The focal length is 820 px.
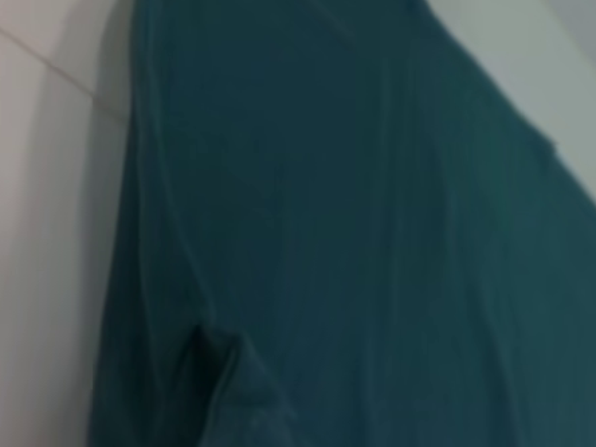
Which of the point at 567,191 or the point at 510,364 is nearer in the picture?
the point at 510,364

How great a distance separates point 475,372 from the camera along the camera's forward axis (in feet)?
1.412

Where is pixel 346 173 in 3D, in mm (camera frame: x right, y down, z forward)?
(25, -26, 421)

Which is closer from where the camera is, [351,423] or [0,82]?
[0,82]

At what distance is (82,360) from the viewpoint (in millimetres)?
253

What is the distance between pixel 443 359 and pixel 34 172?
0.228 meters

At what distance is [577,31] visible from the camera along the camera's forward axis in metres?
0.965

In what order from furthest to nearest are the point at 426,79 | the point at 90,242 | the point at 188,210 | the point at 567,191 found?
the point at 567,191 > the point at 426,79 > the point at 188,210 > the point at 90,242

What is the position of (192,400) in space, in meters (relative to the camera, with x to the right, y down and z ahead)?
(-0.033, 0.056, 0.262)

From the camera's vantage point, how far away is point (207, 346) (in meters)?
0.275

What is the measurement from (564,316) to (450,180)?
0.134m

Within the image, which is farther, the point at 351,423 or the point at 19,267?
the point at 351,423

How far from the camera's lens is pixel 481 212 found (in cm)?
53.1

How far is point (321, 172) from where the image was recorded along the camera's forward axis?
404 millimetres

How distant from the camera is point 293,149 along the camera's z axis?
39.3cm

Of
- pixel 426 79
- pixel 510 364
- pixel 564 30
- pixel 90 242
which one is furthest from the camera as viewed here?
pixel 564 30

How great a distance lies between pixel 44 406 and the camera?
0.238 m

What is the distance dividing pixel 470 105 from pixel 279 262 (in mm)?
305

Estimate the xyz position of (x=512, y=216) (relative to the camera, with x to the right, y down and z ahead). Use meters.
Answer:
(0.151, -0.005, 0.569)

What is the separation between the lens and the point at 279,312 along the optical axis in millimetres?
331

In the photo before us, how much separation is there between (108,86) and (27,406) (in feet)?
0.429

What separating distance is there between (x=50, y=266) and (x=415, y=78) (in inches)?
13.47

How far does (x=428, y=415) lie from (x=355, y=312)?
0.061 metres
